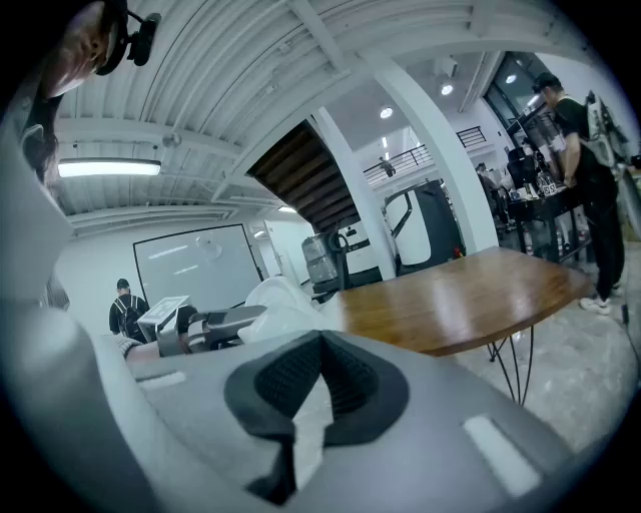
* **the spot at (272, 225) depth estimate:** 3.76 metres
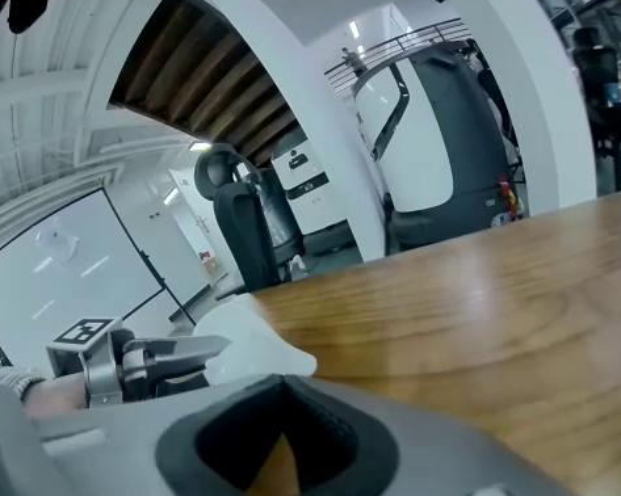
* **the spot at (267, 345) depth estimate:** 0.16 metres
